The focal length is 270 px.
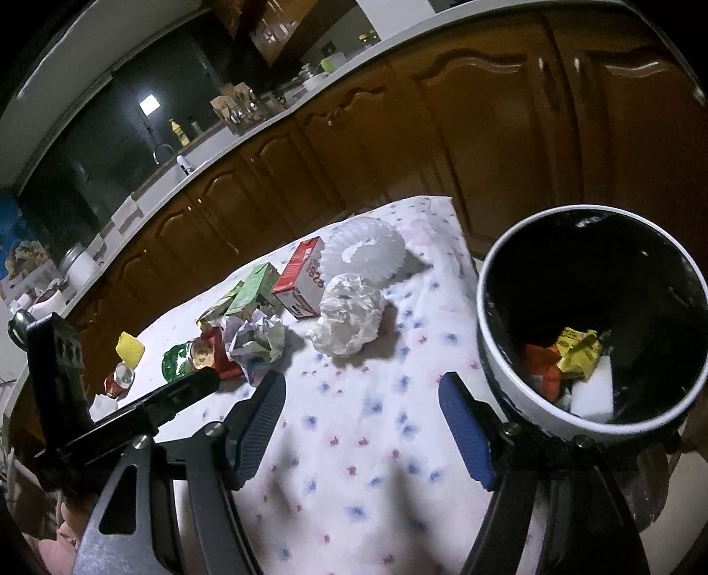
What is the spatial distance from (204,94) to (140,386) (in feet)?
6.747

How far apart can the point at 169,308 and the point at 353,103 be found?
56.17 inches

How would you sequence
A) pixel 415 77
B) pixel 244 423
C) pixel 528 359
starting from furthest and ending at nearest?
1. pixel 415 77
2. pixel 528 359
3. pixel 244 423

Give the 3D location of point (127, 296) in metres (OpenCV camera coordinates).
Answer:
(-1.342, -0.046, 1.142)

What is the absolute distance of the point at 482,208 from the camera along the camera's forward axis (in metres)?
0.696

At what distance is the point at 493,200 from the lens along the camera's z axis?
0.629m

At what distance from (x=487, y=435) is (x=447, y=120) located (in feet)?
2.347

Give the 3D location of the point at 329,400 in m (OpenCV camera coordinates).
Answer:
(-0.024, 0.075, 0.202)

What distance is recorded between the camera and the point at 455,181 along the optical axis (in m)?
0.703

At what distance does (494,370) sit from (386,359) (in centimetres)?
8.3

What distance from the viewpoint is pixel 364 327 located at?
0.204m

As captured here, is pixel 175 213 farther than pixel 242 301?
Yes

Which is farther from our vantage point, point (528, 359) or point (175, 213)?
point (175, 213)

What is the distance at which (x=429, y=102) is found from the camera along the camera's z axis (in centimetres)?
53.8

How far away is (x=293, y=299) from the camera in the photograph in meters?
0.273

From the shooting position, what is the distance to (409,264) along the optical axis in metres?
0.269

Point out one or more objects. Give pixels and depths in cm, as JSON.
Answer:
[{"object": "white-rimmed black bin", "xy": [500, 363], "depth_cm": 13.5}]

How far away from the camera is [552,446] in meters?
0.064
